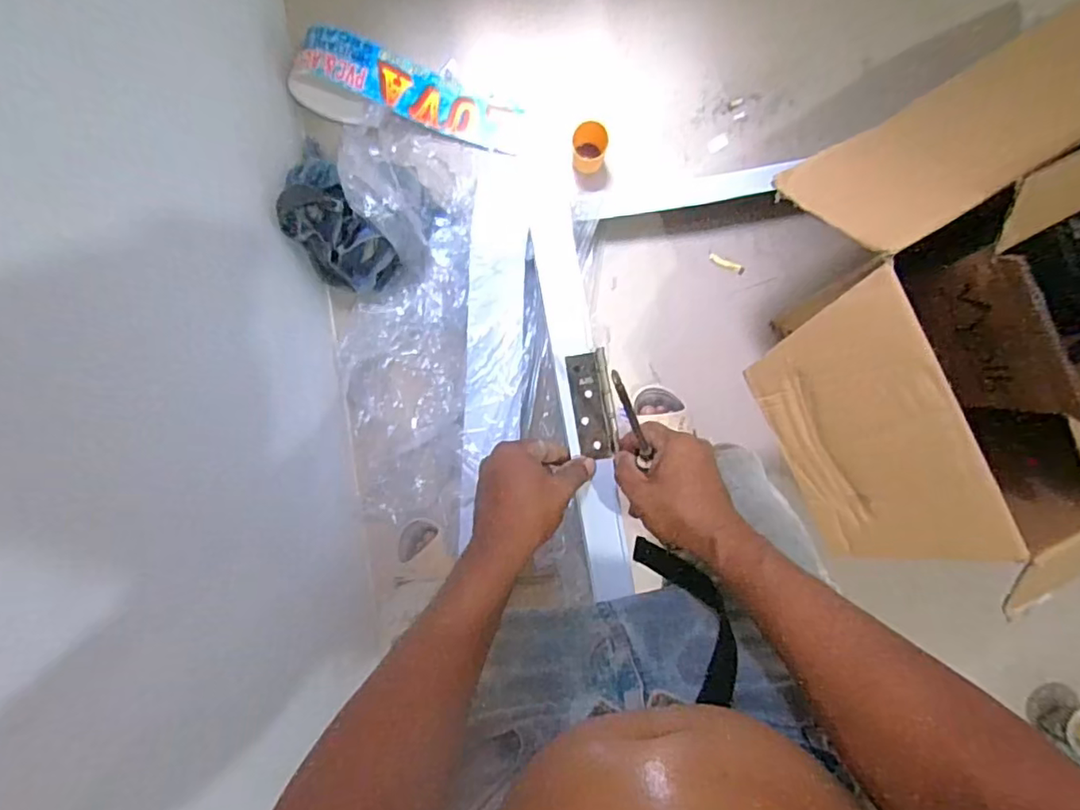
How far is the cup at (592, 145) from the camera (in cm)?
103.4
